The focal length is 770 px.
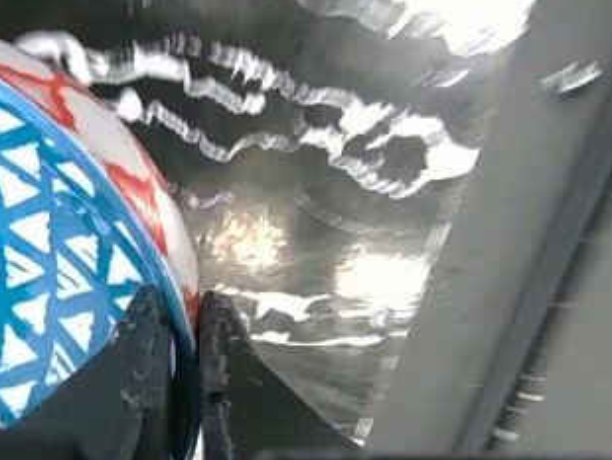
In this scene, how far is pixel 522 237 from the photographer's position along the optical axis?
0.25 metres

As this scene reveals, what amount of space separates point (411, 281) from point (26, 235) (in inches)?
4.80

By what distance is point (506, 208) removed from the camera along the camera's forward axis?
24.9 cm

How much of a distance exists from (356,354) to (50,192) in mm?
124

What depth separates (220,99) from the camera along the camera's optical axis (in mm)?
226

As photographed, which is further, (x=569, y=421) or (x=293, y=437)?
(x=569, y=421)

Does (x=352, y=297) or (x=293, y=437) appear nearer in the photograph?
(x=293, y=437)

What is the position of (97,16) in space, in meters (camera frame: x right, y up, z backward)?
(-0.061, 0.062, -0.217)

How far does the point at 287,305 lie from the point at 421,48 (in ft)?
0.29

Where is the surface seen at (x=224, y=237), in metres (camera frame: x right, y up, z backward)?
(-0.026, -0.002, -0.241)

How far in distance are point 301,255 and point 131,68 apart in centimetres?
7.8

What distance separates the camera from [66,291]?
0.572ft

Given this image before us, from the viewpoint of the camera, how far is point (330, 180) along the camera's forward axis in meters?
0.23

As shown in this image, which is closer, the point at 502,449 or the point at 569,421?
the point at 502,449

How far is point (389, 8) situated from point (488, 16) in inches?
1.06

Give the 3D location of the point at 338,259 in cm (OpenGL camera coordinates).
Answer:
(0.9, -0.9, -24.4)

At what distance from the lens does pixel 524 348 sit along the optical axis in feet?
0.86

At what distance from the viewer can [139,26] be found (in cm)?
21.8

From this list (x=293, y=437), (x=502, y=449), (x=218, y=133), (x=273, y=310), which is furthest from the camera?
(x=273, y=310)

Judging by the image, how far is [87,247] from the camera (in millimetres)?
171

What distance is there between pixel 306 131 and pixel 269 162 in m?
0.01

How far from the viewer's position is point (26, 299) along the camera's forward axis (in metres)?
0.17

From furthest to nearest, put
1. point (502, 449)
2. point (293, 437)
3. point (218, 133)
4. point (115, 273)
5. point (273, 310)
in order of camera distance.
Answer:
1. point (273, 310)
2. point (218, 133)
3. point (115, 273)
4. point (293, 437)
5. point (502, 449)
